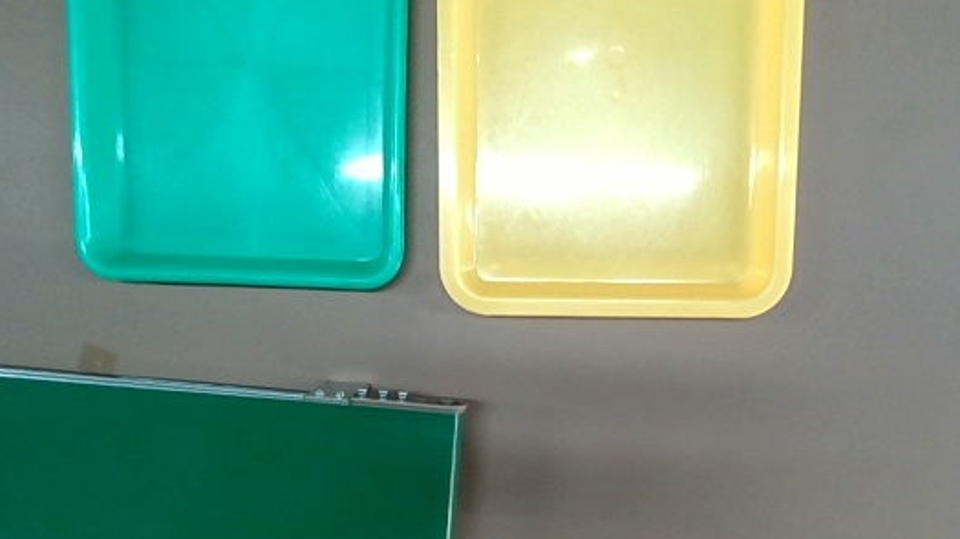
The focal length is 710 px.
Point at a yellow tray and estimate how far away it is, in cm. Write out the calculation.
Position in the image: (622, 30)
Edge pixels: (439, 105), (798, 105)
Size in pixels = 798 - 439 = 359 px
Actual size ≈ 26.7 cm
Depth = focal length * actual size / size in pixels = 710 * 26.7 / 359 = 52.8 cm
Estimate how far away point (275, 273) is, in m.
0.544
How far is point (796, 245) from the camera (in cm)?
55.6
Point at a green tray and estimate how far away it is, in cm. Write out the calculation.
Position in the image: (236, 21)
Edge pixels: (72, 91), (405, 91)
Size in pixels = 405 - 72 = 333 px
Actual size ≈ 25.2 cm
Depth = focal length * actual size / size in pixels = 710 * 25.2 / 333 = 53.7 cm
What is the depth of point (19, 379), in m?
0.505
